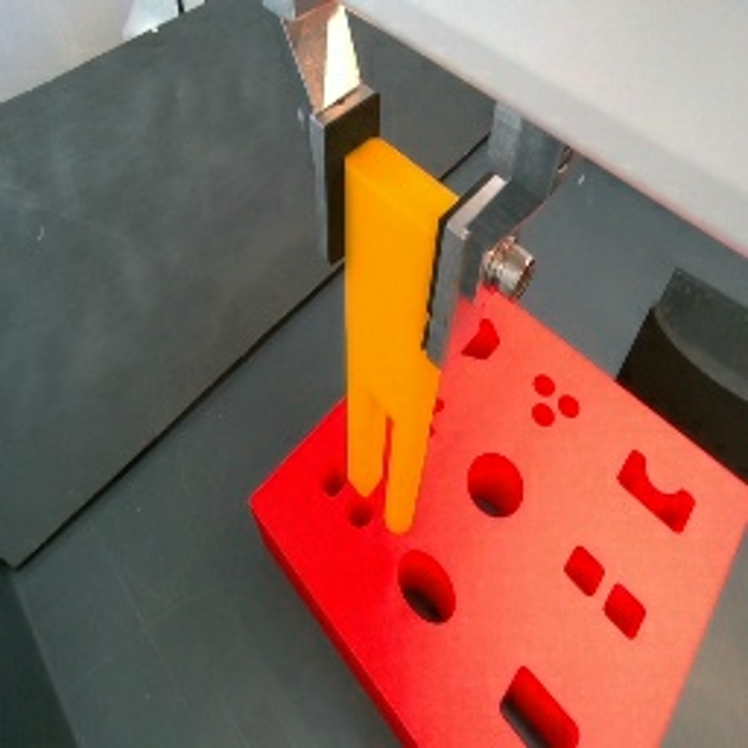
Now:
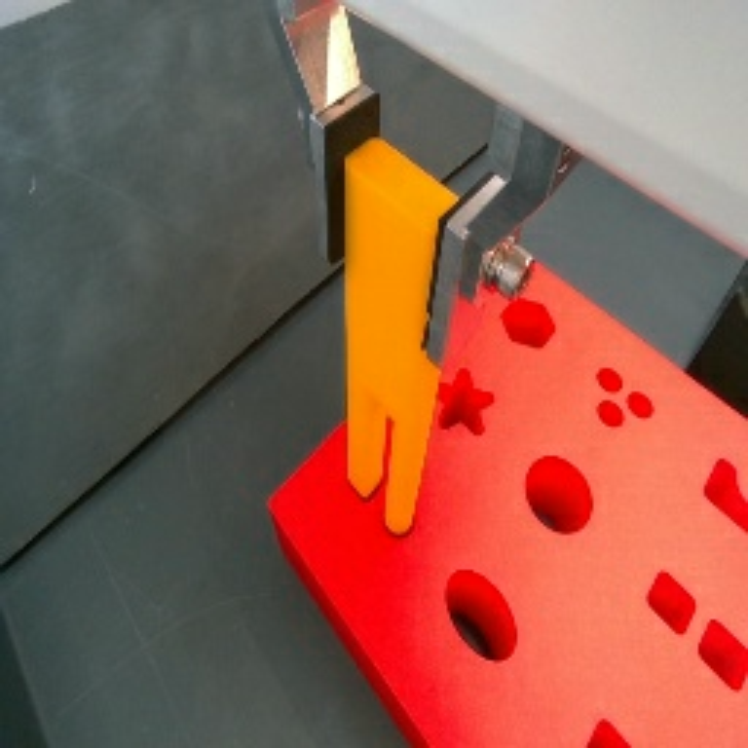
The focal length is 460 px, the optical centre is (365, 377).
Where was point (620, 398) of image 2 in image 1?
[552, 401]
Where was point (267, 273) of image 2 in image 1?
[249, 298]
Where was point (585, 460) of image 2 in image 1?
[519, 455]
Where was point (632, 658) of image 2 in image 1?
[549, 617]
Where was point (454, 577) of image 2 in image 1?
[405, 556]
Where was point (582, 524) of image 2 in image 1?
[514, 509]
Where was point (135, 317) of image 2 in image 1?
[132, 342]
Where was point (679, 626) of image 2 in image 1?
[589, 589]
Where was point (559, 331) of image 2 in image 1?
[503, 344]
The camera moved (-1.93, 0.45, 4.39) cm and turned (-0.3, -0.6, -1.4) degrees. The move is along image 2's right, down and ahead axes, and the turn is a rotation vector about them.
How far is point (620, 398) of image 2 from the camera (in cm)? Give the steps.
Same point in image 1: (552, 401)
Lens distortion: small
Without the rotation = (552, 401) rotated by (0.3, 0.6, 1.4) degrees = (557, 403)
Parallax in x = 557 - 620 = -63 px
Pixels from centre = 557 - 365 = 192 px
Depth = (focal length * move right - pixels from centre * move ahead) / parallax = (460 * (-1.93) - 192 * 4.39) / (-63) = (-887.8 - 842.88) / (-63) = -1730.68 / (-63) = 27.5 cm
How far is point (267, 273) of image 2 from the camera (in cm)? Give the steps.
Same point in image 1: (249, 298)
Lens distortion: small, but non-square pixels can throw off triangulation
Depth by eye ≈ 35.4 cm
